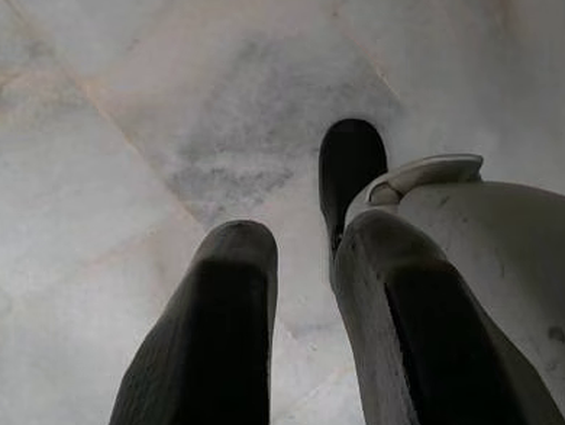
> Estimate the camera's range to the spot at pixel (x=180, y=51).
0.624 metres
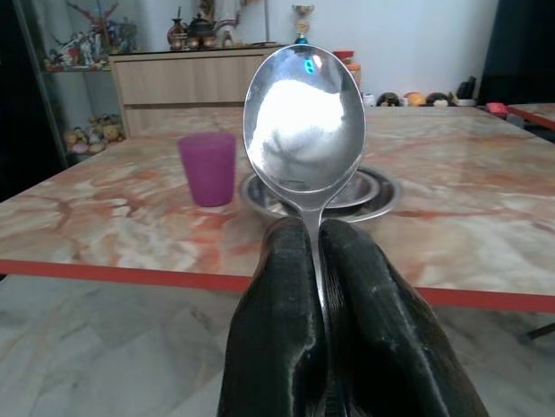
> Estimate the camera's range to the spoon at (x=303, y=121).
0.121 metres
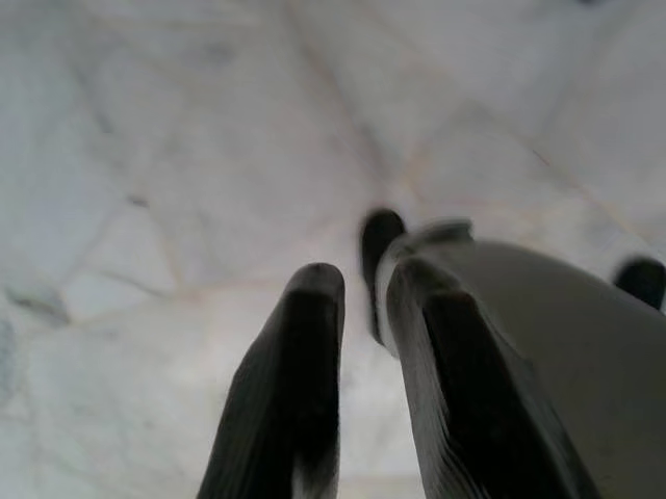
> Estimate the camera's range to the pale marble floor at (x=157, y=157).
0.660 metres
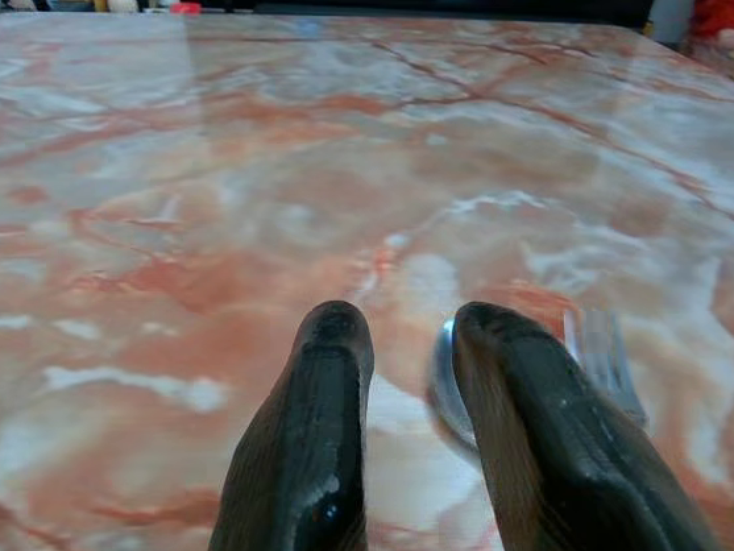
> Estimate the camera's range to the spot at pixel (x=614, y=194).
0.346 metres
